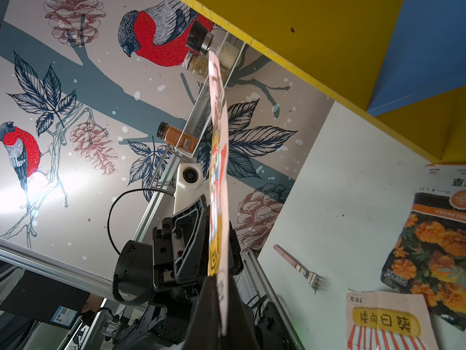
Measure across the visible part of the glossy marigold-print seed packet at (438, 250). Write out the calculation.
True span ≈ 17.8 cm
Edge pixels: (438, 164), (438, 314)
Span in the image = 314 - 164 = 150 px
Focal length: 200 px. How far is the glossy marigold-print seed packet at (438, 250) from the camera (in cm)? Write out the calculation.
Distance from the camera = focal length · true span / span in the image = 200 · 17.8 / 150 = 23.7 cm
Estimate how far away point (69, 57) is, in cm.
56.8
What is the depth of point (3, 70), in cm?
55.4
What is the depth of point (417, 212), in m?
0.27
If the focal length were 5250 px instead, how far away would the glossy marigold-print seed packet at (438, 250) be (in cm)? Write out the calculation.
Distance from the camera = focal length · true span / span in the image = 5250 · 17.8 / 150 = 623.0 cm
